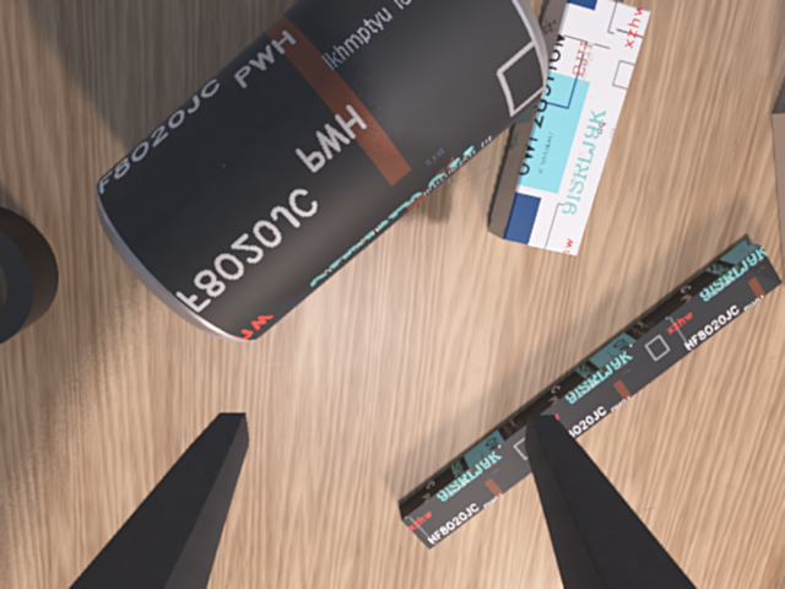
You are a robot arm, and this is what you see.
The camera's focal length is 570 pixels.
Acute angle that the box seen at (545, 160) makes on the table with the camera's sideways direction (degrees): 77
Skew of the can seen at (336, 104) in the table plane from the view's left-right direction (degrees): 39
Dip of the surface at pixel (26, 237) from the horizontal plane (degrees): 90
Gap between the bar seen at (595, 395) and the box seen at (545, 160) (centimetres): 5.1
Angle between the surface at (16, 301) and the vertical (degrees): 90
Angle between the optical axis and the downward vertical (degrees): 17
